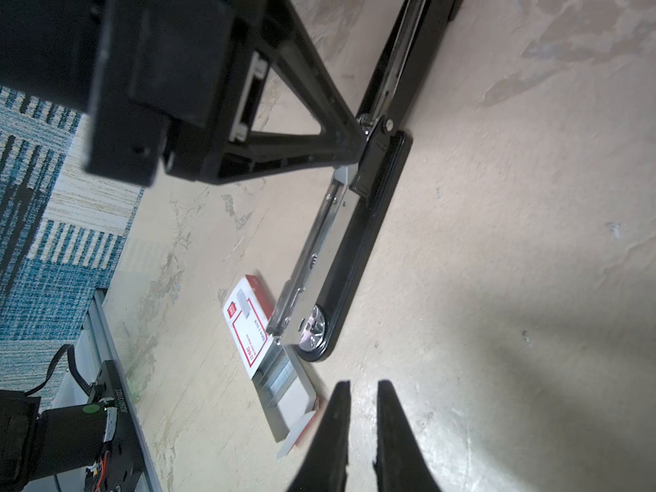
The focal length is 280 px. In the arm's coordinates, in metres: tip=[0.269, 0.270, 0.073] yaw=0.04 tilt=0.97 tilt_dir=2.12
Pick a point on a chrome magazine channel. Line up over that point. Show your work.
Chrome magazine channel: pixel (328, 255)
Spot straight below the gripper: (428, 382)
Error right in the image ≈ -0.049 m
Error up in the image ≈ 0.066 m
Image right, in the arm's axes = (cos(yaw), sin(yaw)) = (cos(0.04), sin(0.04)) = (0.999, 0.040)
Image up, in the arm's axes = (-sin(yaw), cos(yaw)) = (-0.040, 0.999)
Move = error right × image right + error up × image up = -0.049 × (0.999, 0.040) + 0.066 × (-0.040, 0.999) = (-0.052, 0.064) m
Target = tip + move = (0.269, 0.270) + (-0.052, 0.064) = (0.217, 0.334) m
Distance to move = √((-0.052)² + 0.064²) = 0.082 m
Lined up already (within 0.02 m)? 0.082 ≥ 0.02, so no
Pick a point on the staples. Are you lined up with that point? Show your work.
Staples: pixel (278, 369)
Spot straight below the gripper: (428, 382)
Error right in the image ≈ -0.105 m
Error up in the image ≈ 0.003 m
Image right, in the arm's axes = (cos(yaw), sin(yaw)) = (cos(0.04), sin(0.04)) = (0.999, 0.040)
Image up, in the arm's axes = (-sin(yaw), cos(yaw)) = (-0.040, 0.999)
Move = error right × image right + error up × image up = -0.105 × (0.999, 0.040) + 0.003 × (-0.040, 0.999) = (-0.105, -0.001) m
Target = tip + move = (0.269, 0.270) + (-0.105, -0.001) = (0.164, 0.269) m
Distance to move = √((-0.105)² + (-0.001)²) = 0.105 m
Lined up (within 0.02 m)? 0.105 ≥ 0.02, so no
